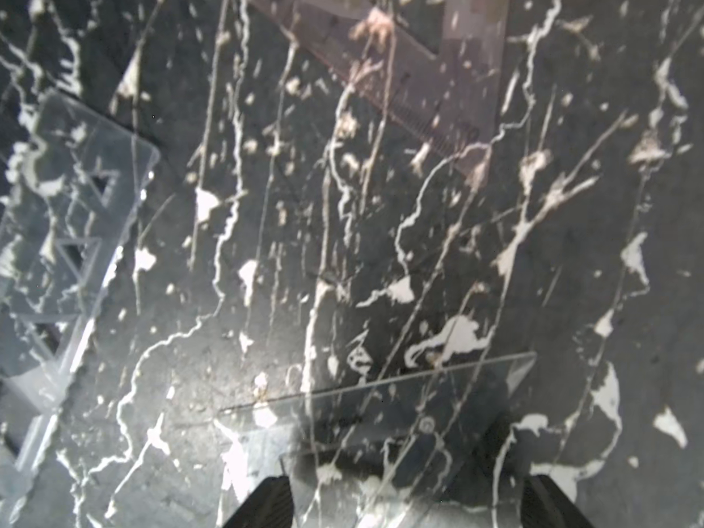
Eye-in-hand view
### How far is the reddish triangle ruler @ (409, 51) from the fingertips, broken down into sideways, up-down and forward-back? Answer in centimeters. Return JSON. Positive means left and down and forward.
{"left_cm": 0.5, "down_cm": -9.2, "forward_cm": 4.3}

